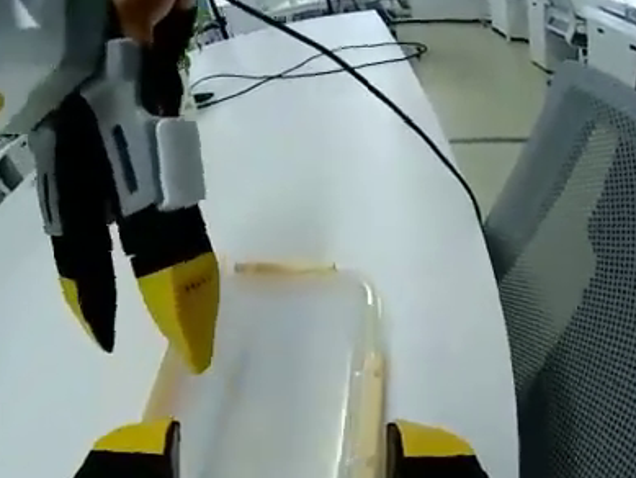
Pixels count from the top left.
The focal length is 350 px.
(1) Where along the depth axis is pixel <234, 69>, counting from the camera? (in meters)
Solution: 0.927 meters
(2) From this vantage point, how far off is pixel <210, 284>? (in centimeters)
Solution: 12.1 centimeters
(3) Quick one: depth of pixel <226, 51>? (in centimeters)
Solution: 125.3 centimeters
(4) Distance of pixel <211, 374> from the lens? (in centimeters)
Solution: 23.4 centimeters
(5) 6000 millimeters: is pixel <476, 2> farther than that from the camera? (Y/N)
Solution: N
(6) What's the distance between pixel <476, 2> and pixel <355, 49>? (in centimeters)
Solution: 463.8 centimeters
